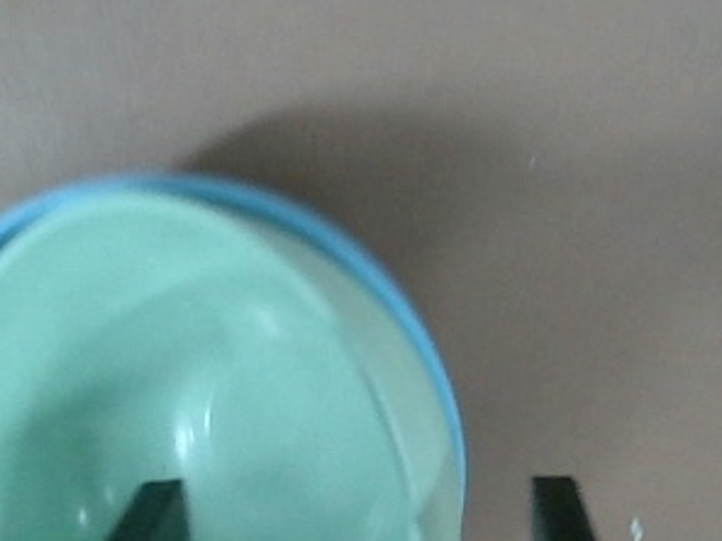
Operator: Checking: how far is point <186, 52> from my camera right now? No need to be exact.
Robot: The distance from the camera to point <186, 52> is 10 inches.
Operator: Identify the one closer to the camera: point <147, 300> or point <150, 81>.
Robot: Of point <147, 300> and point <150, 81>, the shallower in depth is point <147, 300>.
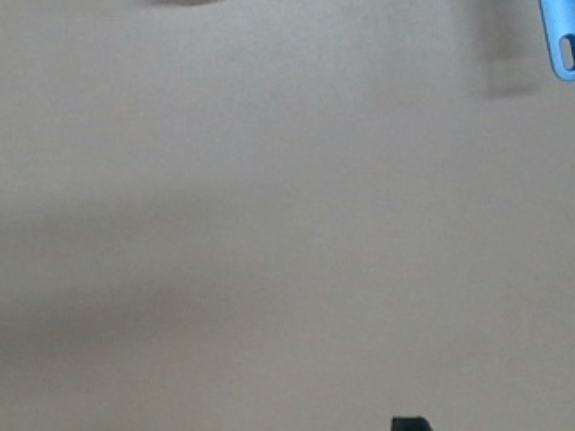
Operator: Checking: how far is point <572, 0> from my camera right now? No need to be exact.
Robot: The distance from the camera to point <572, 0> is 21 inches.
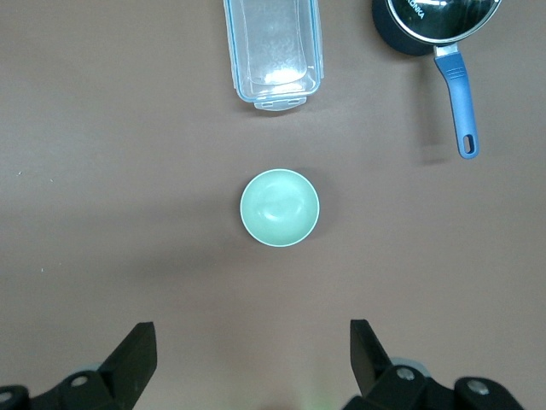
Operator: Checking: how far is point <129, 139> from my camera right now? No need to be exact.
Robot: The distance from the camera to point <129, 139> is 23 inches.
